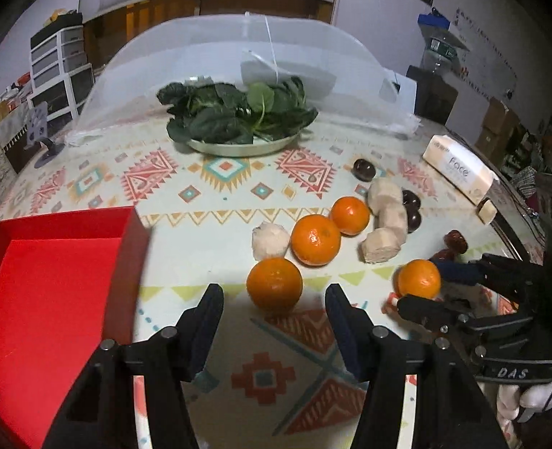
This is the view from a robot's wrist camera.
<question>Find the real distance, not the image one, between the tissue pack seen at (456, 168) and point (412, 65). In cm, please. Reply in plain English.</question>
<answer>149.2 cm or so.</answer>
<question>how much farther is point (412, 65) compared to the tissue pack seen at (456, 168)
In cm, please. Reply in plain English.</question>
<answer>Estimated 79.2 cm.</answer>
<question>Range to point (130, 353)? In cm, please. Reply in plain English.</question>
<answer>Roughly 5.9 cm from the viewpoint.</answer>
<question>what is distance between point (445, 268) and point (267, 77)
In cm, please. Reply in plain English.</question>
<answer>I'd say 34.2 cm.</answer>
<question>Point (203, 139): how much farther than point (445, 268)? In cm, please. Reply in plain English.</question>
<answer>7.3 cm farther.</answer>
